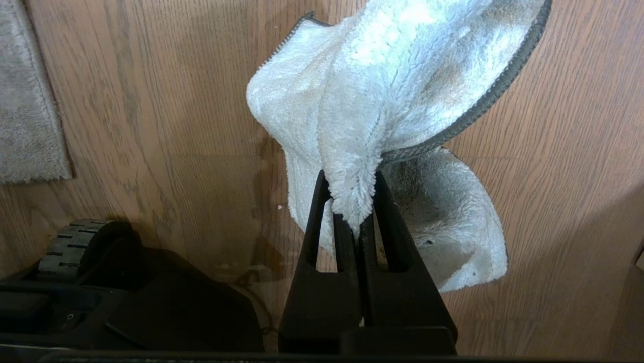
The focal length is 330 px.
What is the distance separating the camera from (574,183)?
473mm

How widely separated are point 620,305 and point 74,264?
83.8 cm

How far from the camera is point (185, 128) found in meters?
0.450

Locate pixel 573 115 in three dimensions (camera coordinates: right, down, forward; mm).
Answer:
(344, -87, 441)

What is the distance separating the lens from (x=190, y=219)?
0.504m

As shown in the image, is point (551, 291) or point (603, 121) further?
point (551, 291)

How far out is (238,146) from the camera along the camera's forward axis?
0.459 meters

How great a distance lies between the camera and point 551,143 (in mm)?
456

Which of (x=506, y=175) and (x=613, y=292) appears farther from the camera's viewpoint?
(x=613, y=292)

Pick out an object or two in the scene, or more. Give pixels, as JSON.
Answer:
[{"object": "cloth", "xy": [382, 91]}]

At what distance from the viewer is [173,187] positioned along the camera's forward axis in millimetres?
484

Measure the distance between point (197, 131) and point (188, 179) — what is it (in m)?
0.076

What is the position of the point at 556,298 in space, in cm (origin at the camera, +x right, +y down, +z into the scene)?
(40.1, 20.5, 54.9)

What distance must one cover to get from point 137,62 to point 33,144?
0.620 ft

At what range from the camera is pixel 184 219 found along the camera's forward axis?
50.5cm

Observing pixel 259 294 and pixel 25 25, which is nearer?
pixel 25 25

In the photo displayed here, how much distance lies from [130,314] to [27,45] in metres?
0.354

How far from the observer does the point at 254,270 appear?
0.539 meters
